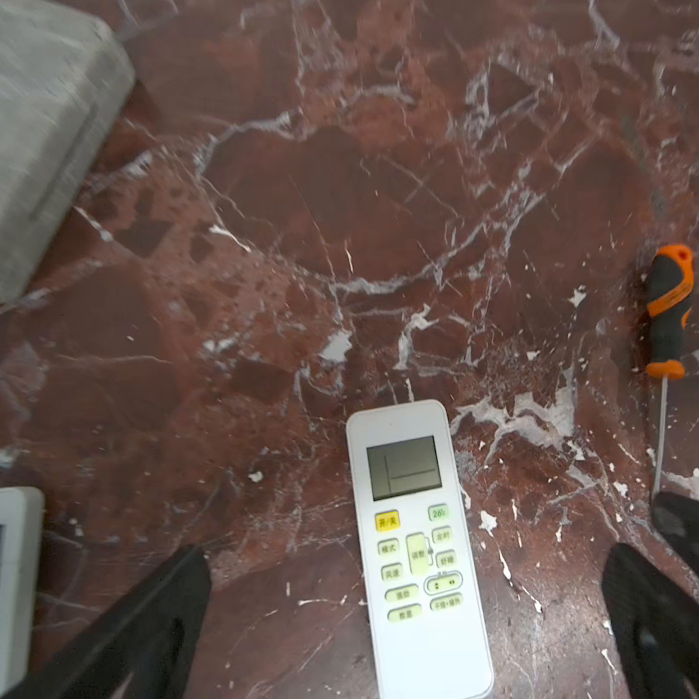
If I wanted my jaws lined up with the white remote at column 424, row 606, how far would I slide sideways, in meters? 0.011 right
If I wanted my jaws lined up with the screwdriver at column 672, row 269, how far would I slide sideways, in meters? 0.169 right
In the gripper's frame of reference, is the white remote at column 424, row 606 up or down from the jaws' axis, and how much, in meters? 0.107 down
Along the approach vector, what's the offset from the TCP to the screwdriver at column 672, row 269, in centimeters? 17.8
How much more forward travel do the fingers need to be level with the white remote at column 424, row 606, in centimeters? 5.8
